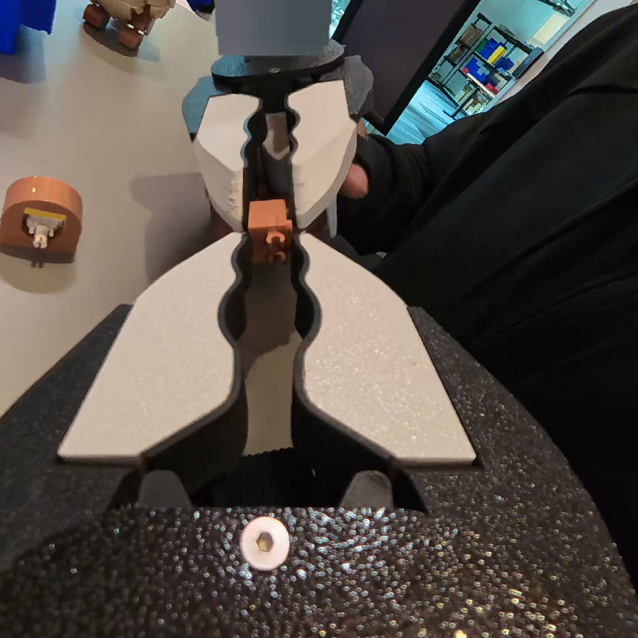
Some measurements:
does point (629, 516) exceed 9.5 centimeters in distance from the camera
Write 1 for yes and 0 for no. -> 1
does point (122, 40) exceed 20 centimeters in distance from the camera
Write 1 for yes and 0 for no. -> 1
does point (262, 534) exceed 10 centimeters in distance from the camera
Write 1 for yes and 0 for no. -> 0
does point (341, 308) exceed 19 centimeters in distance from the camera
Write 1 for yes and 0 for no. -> 0
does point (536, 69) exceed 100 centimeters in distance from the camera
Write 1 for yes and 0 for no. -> 1
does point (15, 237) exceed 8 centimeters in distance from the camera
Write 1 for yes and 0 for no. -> 1
